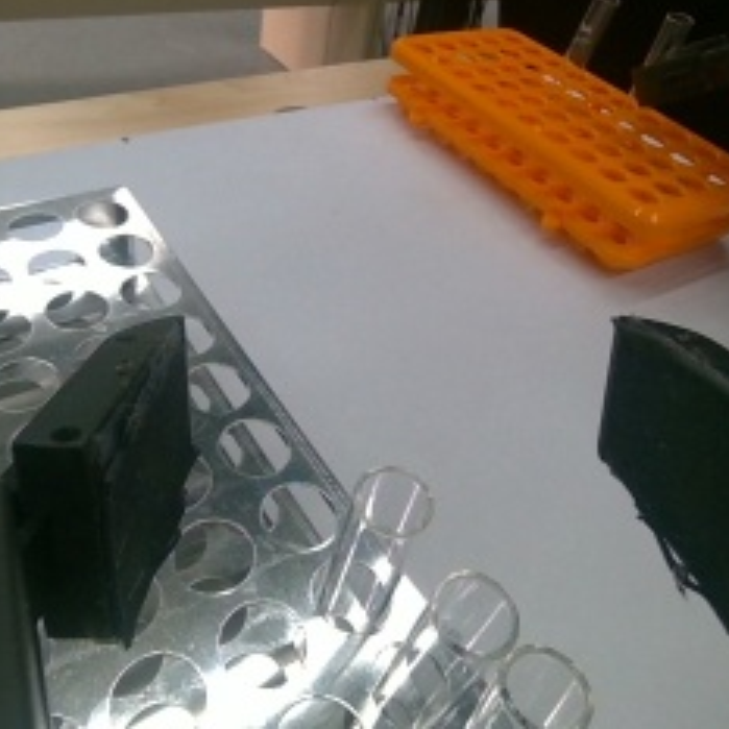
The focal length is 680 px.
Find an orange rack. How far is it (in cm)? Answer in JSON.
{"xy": [624, 183], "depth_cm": 37.8}
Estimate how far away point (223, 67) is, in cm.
217.2
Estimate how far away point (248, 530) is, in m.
0.163
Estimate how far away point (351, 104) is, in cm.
50.9
